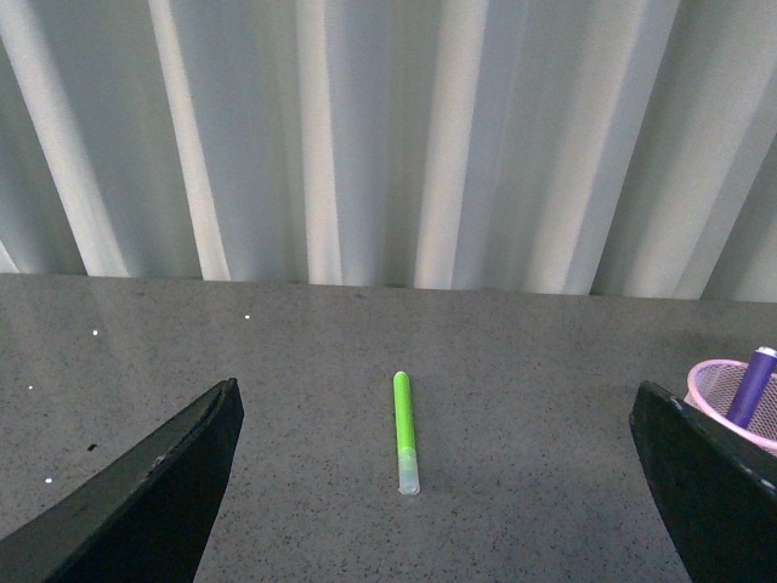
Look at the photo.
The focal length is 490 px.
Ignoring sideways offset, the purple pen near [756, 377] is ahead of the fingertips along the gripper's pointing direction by 23 cm.
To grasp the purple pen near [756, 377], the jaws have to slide right.
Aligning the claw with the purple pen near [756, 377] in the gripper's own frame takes 29 cm to the right and 18 cm down.
